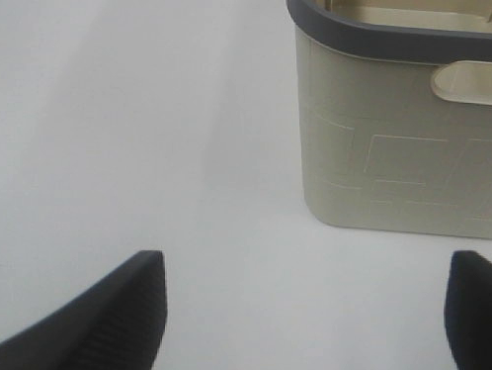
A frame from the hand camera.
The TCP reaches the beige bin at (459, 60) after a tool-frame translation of 8 centimeters to the right, 3 centimeters up and 14 centimeters forward.
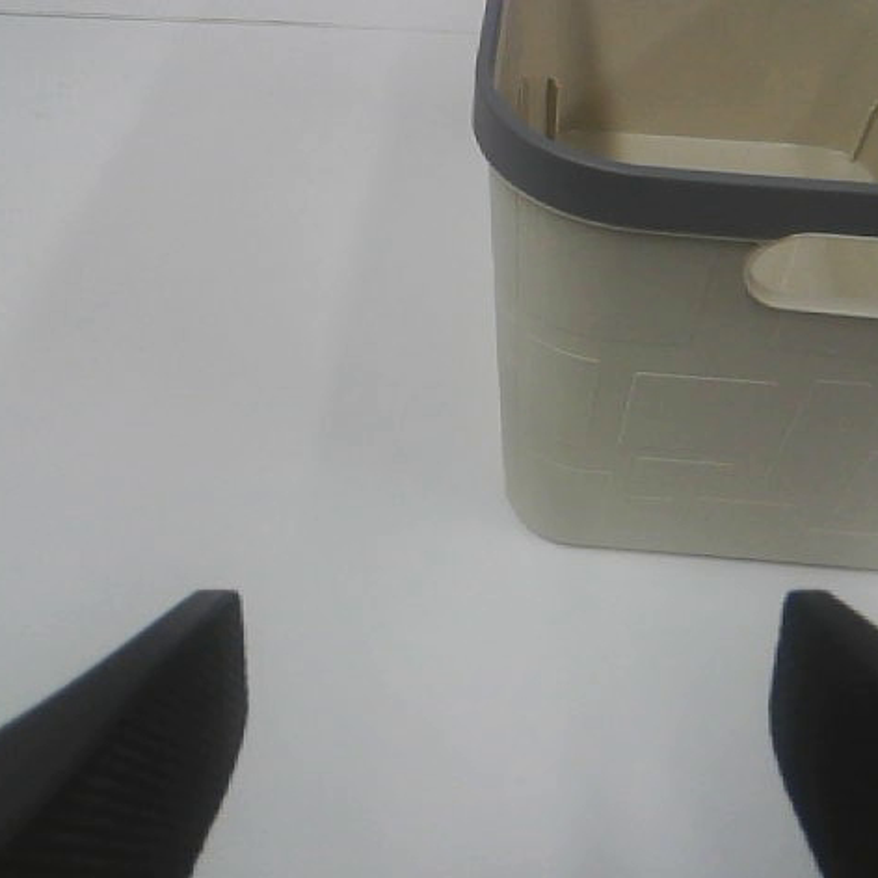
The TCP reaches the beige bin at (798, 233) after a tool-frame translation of 8 centimeters to the right, 3 centimeters up and 15 centimeters forward.
